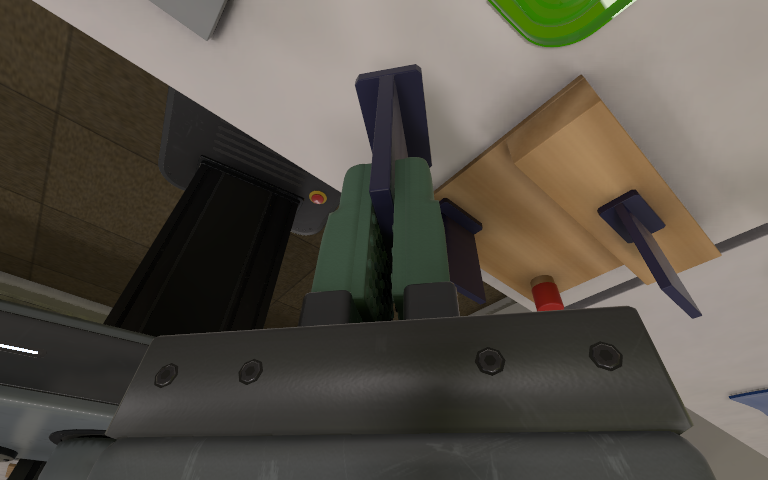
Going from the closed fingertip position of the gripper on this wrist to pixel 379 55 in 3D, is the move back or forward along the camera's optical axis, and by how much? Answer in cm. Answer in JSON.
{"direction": "forward", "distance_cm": 9.9}

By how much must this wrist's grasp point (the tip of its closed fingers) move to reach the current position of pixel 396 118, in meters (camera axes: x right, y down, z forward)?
(0.001, -0.033, 0.007)

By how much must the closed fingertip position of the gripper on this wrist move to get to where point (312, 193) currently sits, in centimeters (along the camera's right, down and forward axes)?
(-19.6, -11.2, 84.2)

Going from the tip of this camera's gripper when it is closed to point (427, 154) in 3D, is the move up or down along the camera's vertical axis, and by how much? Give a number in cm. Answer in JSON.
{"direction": "up", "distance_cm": 2.8}

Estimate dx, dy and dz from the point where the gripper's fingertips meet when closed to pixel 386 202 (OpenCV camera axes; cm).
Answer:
(-0.3, 0.3, -2.8)

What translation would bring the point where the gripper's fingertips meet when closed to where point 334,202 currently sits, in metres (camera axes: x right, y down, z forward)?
(-0.140, -0.090, 0.866)

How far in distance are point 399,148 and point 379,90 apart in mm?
24

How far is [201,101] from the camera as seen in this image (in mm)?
257

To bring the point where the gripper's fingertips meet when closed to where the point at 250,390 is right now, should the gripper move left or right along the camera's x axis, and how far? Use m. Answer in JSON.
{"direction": "left", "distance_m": 0.028}

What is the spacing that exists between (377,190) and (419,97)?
7.4 centimetres

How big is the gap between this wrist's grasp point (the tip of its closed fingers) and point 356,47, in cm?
14.5

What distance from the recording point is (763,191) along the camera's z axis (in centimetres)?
29.9

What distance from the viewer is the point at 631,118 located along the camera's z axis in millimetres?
255

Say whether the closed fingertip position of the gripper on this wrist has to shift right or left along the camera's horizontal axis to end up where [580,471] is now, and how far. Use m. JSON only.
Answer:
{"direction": "right", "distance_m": 0.022}

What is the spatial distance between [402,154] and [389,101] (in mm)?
23

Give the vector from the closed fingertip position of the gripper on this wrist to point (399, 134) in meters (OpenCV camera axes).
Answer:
(0.002, -0.028, 0.012)

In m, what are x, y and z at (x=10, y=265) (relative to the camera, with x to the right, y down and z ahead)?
(-1.758, 0.120, 1.704)

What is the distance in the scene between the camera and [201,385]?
0.221 ft

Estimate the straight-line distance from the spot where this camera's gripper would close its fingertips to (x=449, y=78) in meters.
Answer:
0.148

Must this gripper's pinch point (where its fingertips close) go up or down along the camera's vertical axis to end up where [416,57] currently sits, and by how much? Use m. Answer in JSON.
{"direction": "up", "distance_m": 0.103}
